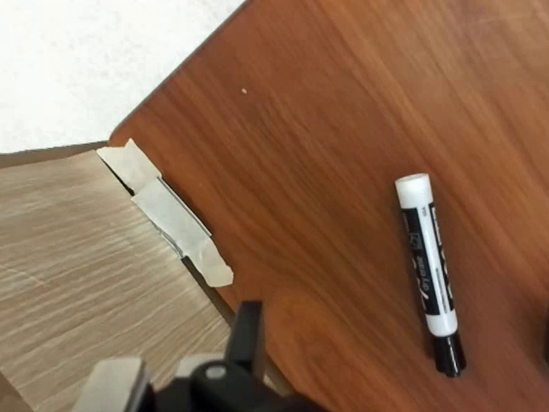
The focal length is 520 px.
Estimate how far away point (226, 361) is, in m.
0.119
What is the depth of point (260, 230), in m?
0.330
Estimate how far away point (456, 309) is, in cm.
31.7
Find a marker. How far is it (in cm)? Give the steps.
Position in the image: (413, 186)
Opposite edges: (411, 175), (451, 376)
Span in pixels = √((451 - 411)² + (376 - 175)²) = 205 px
True span ≈ 12.2 cm
Depth = focal length · true span / span in pixels = 520 · 12.2 / 205 = 30.9 cm
